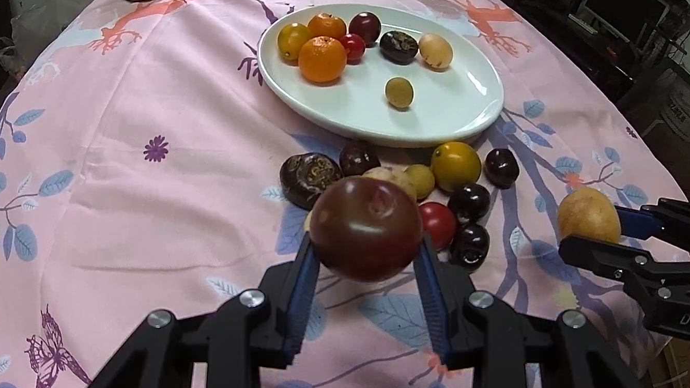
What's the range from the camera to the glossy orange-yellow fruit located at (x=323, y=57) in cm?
Roughly 27.9 cm.
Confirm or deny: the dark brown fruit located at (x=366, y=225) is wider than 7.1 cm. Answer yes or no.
No.
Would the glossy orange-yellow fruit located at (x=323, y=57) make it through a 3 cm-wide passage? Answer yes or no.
No.
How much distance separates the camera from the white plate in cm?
Roughly 32.0 cm.
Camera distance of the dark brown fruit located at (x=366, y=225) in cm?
Roughly 9.7 cm.
